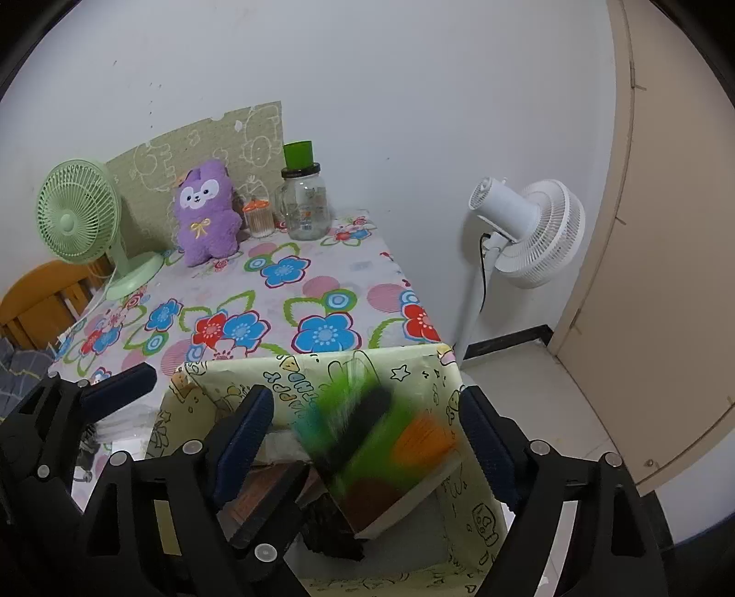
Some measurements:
[request] Which object, pixel (251, 103) or pixel (526, 383), has more distance to the camera?
[reply] Pixel (526, 383)
[request] Which one is more distant from the lens: pixel (451, 305) or the purple plush toy located at (206, 211)?
[reply] Pixel (451, 305)
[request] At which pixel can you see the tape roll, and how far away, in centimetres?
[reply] No tape roll in view, so I can't say.
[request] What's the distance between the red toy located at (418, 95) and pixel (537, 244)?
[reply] I can't find the red toy in this picture.
[request] distance camera the flower-patterned tablecloth located at (285, 312)
[reply] 37.2 cm
[request] Any bin in view?
[reply] Yes
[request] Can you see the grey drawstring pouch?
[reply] No
